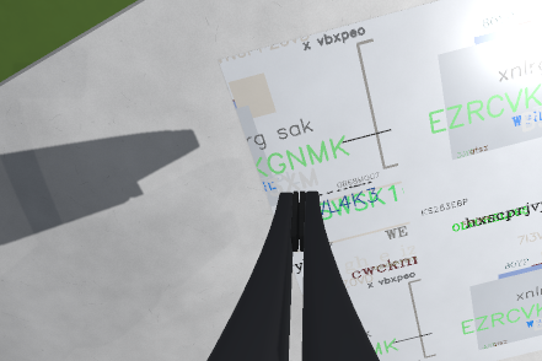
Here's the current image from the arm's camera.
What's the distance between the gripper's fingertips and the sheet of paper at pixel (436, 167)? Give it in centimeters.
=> 12.3 cm.
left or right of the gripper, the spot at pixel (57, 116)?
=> Left.
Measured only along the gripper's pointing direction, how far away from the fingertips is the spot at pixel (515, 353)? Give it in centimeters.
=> 3.0 cm.
